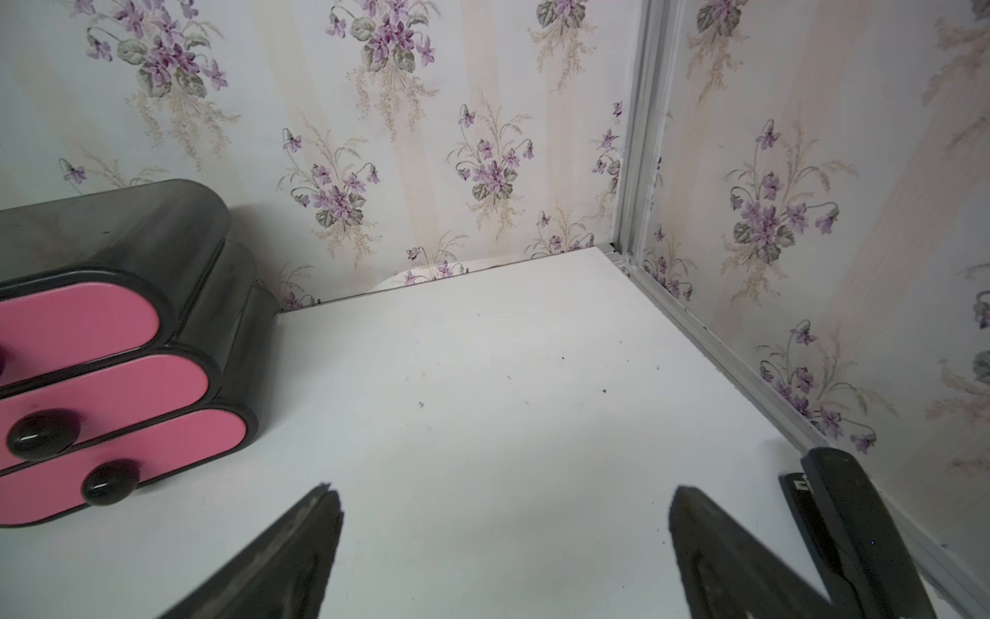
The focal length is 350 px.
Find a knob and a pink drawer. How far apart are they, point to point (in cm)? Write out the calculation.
Knob: at (111, 480), depth ≈ 26.4 cm
Pink drawer: at (146, 388), depth ≈ 25.6 cm
Offset across the image ≈ 7.6 cm
Depth offset = 26.4 - 25.6 = 0.8 cm
Distance = √(offset across the image² + depth offset²) = √(7.6² + 0.8²) = 7.6 cm
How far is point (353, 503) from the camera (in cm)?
27.7
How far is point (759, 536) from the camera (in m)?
0.238
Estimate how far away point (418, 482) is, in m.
0.287
